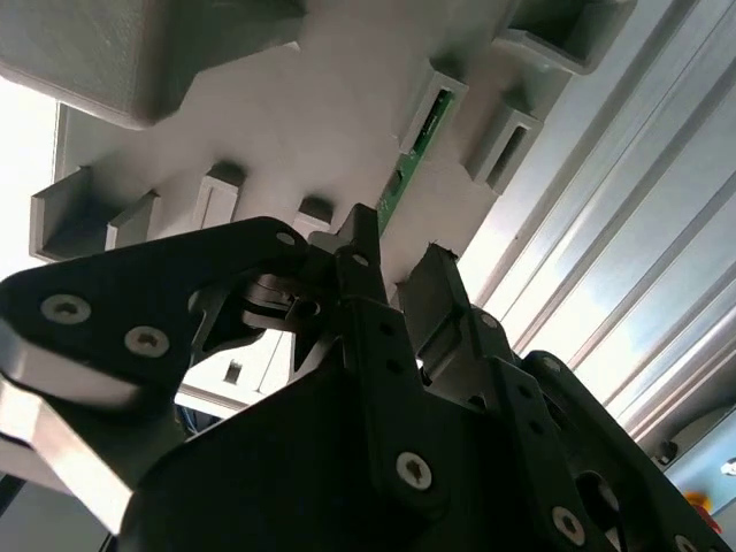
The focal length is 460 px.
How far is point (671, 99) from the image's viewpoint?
0.680 ft

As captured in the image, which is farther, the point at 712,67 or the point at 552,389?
the point at 712,67

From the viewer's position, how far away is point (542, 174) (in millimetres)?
228

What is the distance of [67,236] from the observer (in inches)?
8.72

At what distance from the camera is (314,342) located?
0.361 ft

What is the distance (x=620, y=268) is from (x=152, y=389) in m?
0.26

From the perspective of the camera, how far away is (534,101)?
0.675ft

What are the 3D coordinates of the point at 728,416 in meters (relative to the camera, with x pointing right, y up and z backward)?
(0.216, -0.086, -0.268)

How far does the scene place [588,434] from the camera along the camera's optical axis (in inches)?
4.07

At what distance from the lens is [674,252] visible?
0.25m

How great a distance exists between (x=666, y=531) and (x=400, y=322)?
61 mm

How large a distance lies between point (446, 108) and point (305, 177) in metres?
0.08

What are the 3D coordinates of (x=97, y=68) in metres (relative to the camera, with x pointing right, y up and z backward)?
(-0.045, 0.034, -0.075)

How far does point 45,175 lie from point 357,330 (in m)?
0.23

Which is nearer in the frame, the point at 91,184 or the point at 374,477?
the point at 374,477

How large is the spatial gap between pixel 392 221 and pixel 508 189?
0.06m

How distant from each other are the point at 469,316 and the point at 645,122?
0.16 meters

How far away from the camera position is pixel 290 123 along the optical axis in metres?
0.21

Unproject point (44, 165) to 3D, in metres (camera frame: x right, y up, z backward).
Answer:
(-0.168, 0.056, -0.235)

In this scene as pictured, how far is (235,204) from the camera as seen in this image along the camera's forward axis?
0.742 feet

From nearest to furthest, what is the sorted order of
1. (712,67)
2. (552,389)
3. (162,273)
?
(162,273) < (552,389) < (712,67)

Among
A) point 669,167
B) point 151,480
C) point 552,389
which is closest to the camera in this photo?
point 151,480

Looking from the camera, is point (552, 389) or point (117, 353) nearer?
point (117, 353)
